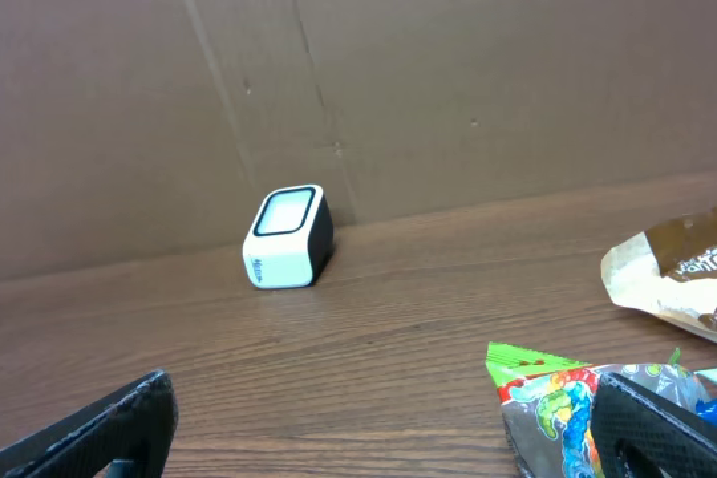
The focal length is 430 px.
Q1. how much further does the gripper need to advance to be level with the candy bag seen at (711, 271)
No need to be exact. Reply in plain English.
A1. The approach depth from the fingertips to the candy bag seen at (711, 271) is about 21 centimeters.

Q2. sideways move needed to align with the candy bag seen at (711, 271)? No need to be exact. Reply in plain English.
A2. The lateral move that lines the hand up with the candy bag seen at (711, 271) is 25 centimeters to the right.

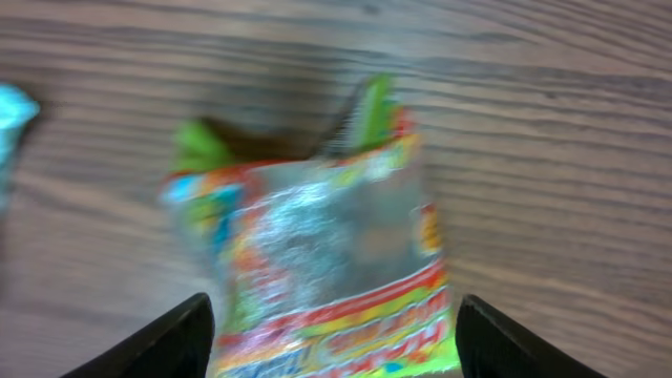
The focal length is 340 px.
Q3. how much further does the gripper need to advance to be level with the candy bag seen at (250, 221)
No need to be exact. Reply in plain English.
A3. The approach depth from the fingertips to the candy bag seen at (250, 221) is about 5 centimeters.

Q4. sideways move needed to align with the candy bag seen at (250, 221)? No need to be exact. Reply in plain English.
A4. The lateral move that lines the hand up with the candy bag seen at (250, 221) is 4 centimeters to the left.

